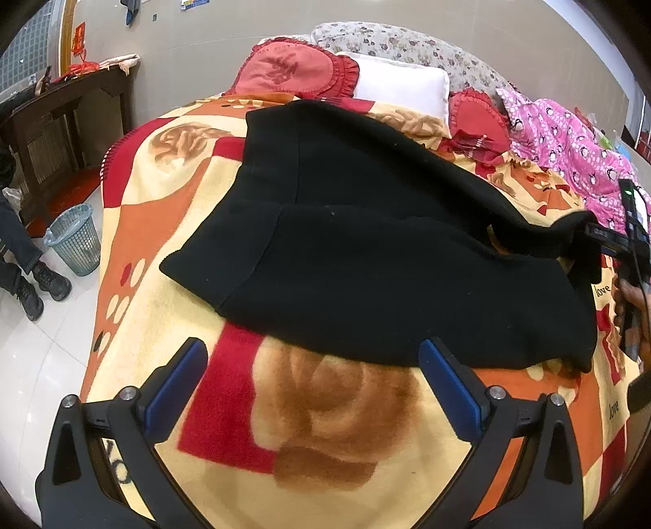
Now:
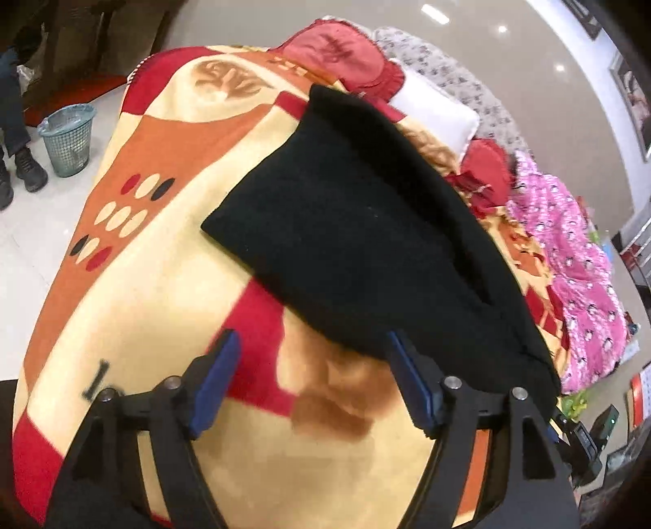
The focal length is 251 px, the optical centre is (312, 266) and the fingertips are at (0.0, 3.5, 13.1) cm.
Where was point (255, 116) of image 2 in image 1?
[197, 176]
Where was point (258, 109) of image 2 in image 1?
[202, 166]
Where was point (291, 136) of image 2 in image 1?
[235, 178]
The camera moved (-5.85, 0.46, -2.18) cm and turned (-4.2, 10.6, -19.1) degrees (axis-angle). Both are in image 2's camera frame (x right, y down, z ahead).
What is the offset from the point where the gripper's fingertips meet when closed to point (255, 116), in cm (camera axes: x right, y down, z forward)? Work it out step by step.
Same point in image 1: (197, 176)
Lens distortion: significant, but it mostly cancels in the depth
Without the rotation = (197, 176) rotated by (4.2, -10.6, 19.1) degrees = (176, 98)
Disparity in x = 176 − 255 = -79 px
Pixels from centre = 176 − 312 = -136 px
Depth = (focal length × move right − pixels from centre × move ahead) ÷ disparity = (251 × (-5.85) − (-136) × (-2.18)) ÷ (-79) = (-1468.35 − 296.48) ÷ (-79) = -1764.83 ÷ (-79) = 22.3 cm
Right of the camera ≈ -6.0 cm
Down from the camera ≈ -15.5 cm
Offset = (right, down, depth) − fingertips = (-6.0, -15.5, 22.3) − (0.0, 3.5, 13.1) = (-6.0, -19.0, 9.2) cm
Would the fingertips close on that exact spot? no
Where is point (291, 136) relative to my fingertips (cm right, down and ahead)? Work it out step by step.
Same point in image 1: (235, 178)
Lens distortion: significant, but it mostly cancels in the depth
Without the rotation = (235, 178) rotated by (4.2, -10.6, 19.1) degrees = (219, 119)
Disparity in x = 219 − 291 = -72 px
Pixels from centre = 219 − 312 = -93 px
Depth = (focal length × move right − pixels from centre × move ahead) ÷ disparity = (251 × (-5.85) − (-93) × (-2.18)) ÷ (-72) = (-1468.35 − 202.74) ÷ (-72) = -1671.09 ÷ (-72) = 23.2 cm
Right of the camera ≈ -2.2 cm
Down from the camera ≈ -13.3 cm
Offset = (right, down, depth) − fingertips = (-2.2, -13.3, 23.2) − (0.0, 3.5, 13.1) = (-2.2, -16.8, 10.1) cm
Would the fingertips close on that exact spot? no
